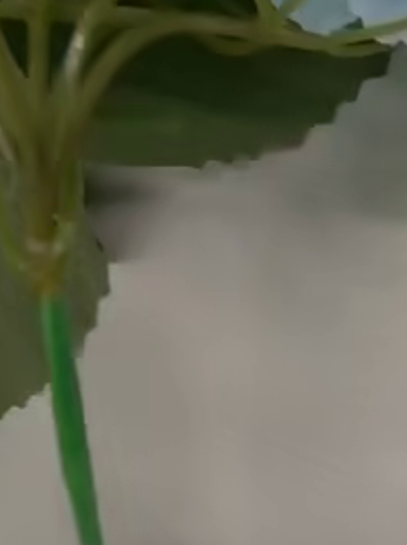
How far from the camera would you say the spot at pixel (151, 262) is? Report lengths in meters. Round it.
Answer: Approx. 0.15 m.
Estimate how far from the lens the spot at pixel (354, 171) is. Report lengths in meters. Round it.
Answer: Approx. 0.13 m.
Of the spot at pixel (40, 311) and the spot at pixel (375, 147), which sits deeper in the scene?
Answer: The spot at pixel (40, 311).
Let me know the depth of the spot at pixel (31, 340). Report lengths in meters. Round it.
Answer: Approx. 0.16 m.
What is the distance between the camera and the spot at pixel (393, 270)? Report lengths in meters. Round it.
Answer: Approx. 0.13 m.
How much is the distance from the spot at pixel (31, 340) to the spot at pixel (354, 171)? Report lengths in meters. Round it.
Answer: Approx. 0.07 m.
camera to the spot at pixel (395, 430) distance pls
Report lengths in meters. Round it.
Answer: Approx. 0.14 m.
